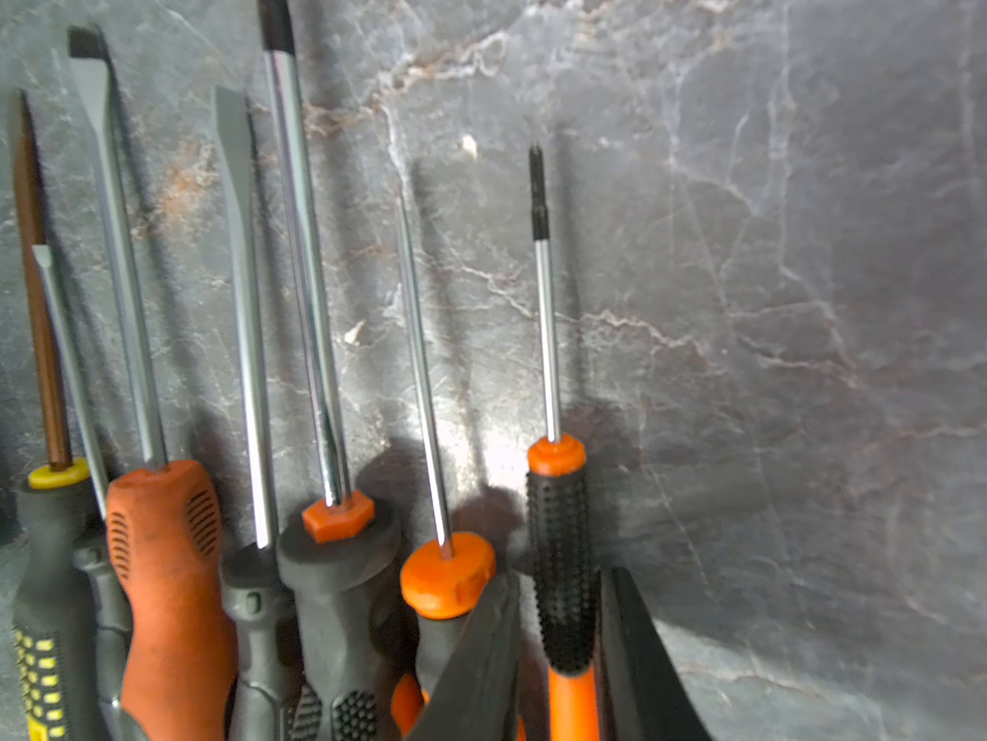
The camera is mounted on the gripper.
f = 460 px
Query: How much should the end effector move right or left, up or down, and forward or back to get to the orange-and-black screwdriver at pixel (555,520)? I need it in centimeters.
Result: 0.5 cm to the left / 2.3 cm up / 0.2 cm forward.
